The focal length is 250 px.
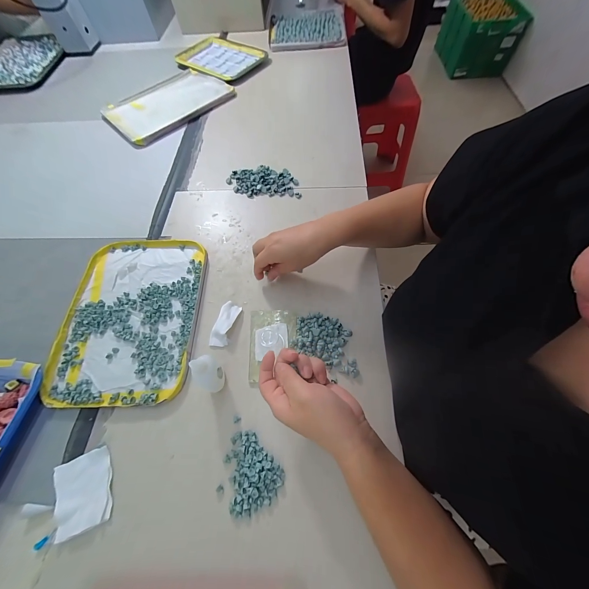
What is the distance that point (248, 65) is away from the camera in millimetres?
774

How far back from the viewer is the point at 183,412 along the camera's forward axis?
1.118 feet

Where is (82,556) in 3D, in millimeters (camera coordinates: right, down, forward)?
(-230, 284, 274)

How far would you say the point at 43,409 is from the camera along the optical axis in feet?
1.129

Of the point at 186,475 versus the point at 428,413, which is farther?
the point at 428,413

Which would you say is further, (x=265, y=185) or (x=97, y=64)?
(x=97, y=64)

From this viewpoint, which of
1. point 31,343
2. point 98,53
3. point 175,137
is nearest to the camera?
point 31,343

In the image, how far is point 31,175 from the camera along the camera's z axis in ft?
1.897

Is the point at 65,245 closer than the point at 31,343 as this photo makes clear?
No

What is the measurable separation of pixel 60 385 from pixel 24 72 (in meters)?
1.097

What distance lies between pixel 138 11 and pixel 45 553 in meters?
1.399

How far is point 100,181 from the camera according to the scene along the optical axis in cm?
56.0

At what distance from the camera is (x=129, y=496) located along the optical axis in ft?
0.977

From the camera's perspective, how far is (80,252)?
485 mm

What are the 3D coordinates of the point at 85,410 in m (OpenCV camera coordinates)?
(-0.286, 0.158, 0.346)

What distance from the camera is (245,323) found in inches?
15.38

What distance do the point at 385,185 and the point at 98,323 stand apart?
1541 millimetres

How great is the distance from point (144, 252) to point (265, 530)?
1.490ft

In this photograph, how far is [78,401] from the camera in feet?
1.134

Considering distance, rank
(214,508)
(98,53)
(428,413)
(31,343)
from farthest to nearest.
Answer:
(98,53)
(428,413)
(31,343)
(214,508)

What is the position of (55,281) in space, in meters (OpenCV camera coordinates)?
(-0.437, -0.025, 0.462)

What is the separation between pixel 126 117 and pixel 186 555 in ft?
2.946

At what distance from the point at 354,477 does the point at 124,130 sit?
0.855 metres
